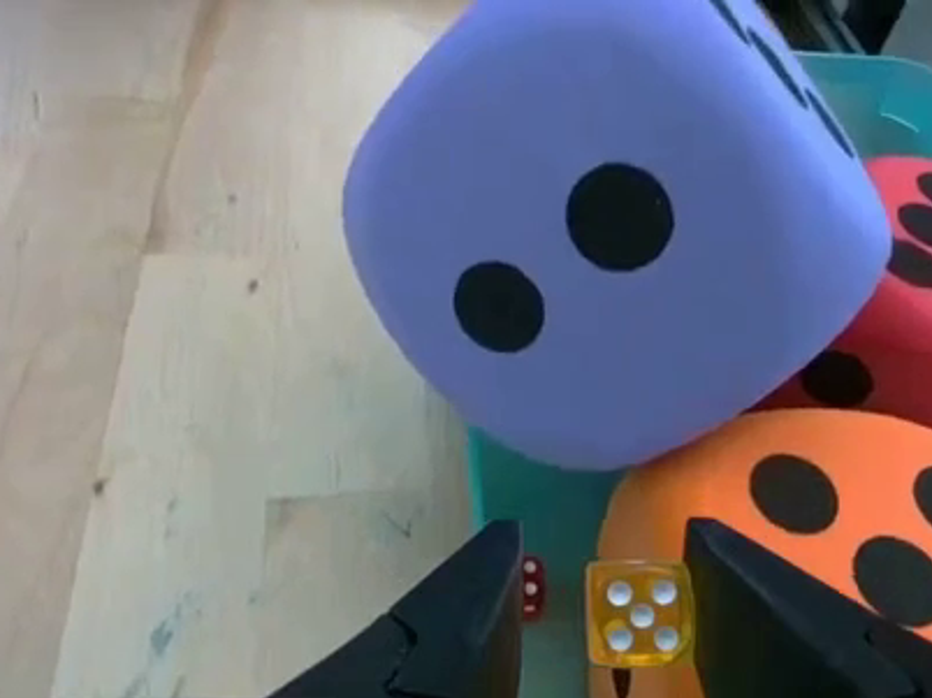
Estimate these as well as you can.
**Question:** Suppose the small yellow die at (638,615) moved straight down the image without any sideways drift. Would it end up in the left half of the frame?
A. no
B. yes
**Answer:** A. no

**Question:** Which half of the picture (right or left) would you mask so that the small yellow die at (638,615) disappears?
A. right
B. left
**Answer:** A. right

